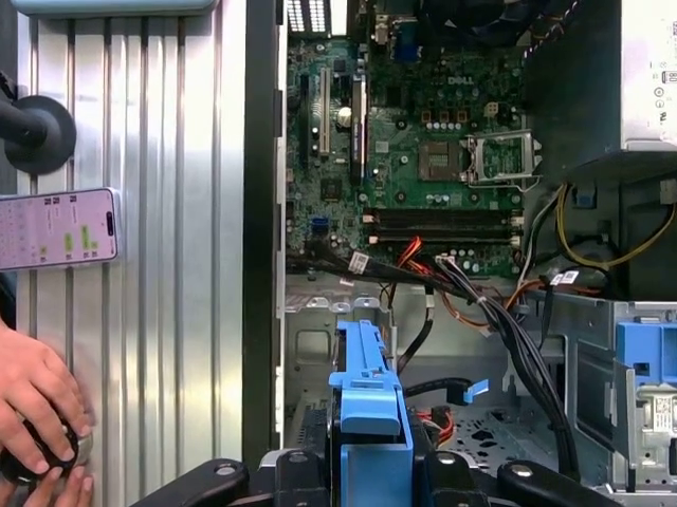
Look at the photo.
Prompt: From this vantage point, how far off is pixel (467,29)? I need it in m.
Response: Approximately 0.358m.

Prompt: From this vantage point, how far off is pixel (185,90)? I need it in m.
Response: Approximately 0.446m.

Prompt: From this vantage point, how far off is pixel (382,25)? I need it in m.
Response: Approximately 0.404m.

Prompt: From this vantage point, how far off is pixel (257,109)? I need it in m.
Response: Approximately 0.271m.

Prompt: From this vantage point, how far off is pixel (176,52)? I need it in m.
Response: Approximately 0.446m.

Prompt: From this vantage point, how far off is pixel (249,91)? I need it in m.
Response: Approximately 0.272m.

